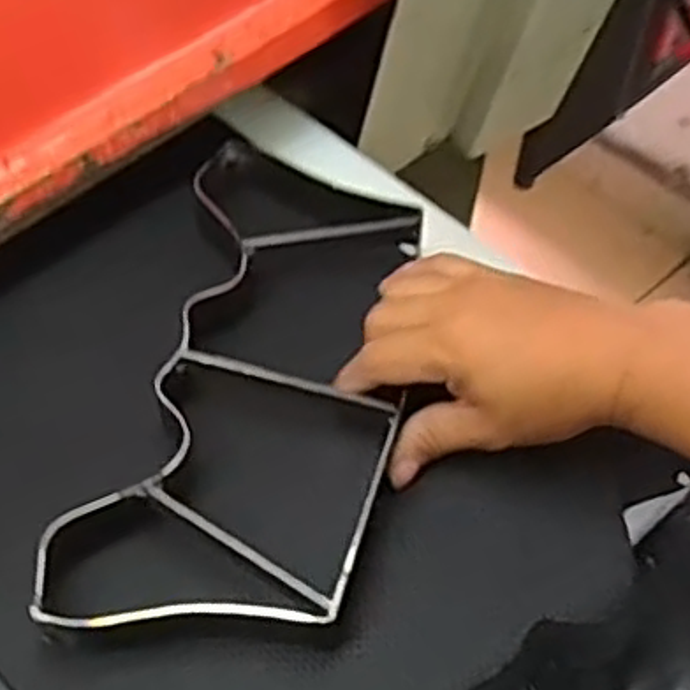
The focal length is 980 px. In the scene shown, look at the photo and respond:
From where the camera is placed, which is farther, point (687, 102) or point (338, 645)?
point (687, 102)

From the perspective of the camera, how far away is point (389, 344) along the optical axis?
1.456 ft

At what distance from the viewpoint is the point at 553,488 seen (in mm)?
469

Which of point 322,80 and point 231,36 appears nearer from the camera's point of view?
point 231,36

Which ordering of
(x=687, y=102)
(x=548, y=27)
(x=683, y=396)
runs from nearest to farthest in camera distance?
(x=683, y=396) → (x=548, y=27) → (x=687, y=102)

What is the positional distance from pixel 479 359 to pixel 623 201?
164.6cm

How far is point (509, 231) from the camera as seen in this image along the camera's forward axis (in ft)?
6.649

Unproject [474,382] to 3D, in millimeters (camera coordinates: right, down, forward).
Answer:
(55, 17, 429)

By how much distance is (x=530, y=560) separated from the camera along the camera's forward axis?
44.8cm

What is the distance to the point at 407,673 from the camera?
41.2 centimetres

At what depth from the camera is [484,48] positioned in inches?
26.21

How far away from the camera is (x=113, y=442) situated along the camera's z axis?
0.498m

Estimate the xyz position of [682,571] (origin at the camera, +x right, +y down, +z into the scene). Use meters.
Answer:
(0.169, 0.115, 0.510)

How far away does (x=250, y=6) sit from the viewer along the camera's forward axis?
0.565 metres

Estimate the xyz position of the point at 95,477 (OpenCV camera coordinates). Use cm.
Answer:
(-12.6, 6.7, 48.4)

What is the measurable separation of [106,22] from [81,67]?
0.028m

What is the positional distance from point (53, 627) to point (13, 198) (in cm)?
21.9

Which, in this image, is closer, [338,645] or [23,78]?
[338,645]

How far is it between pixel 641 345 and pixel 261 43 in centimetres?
28.3

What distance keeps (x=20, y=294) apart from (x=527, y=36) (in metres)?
0.371

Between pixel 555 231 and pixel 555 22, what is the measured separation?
4.718ft

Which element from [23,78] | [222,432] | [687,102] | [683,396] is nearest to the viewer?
[683,396]

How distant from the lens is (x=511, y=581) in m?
0.440
